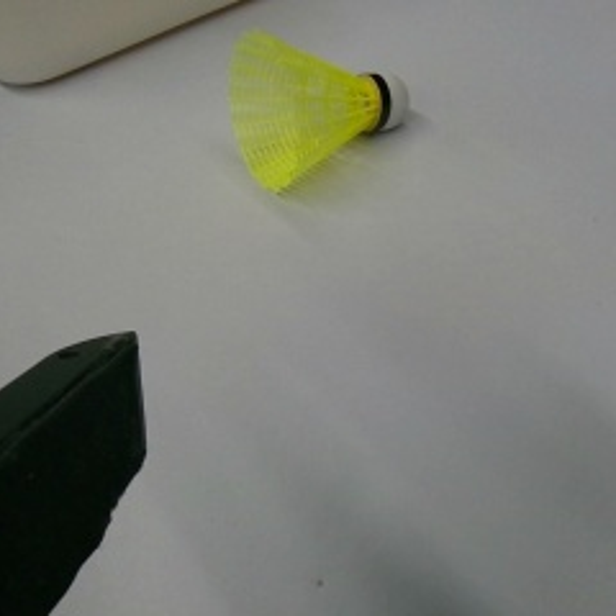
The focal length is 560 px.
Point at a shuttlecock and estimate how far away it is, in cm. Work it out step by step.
Location: (311, 96)
Edges: (276, 37), (337, 147)
Size in the image = sqrt((337 - 276)^2 + (147 - 37)^2) = 126 px
Actual size: about 5.1 cm
Depth = focal length * actual size / size in the image = 560 * 5.1 / 126 = 22.7 cm
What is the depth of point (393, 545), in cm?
15.2
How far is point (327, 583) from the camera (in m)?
0.148
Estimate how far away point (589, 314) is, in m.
0.195
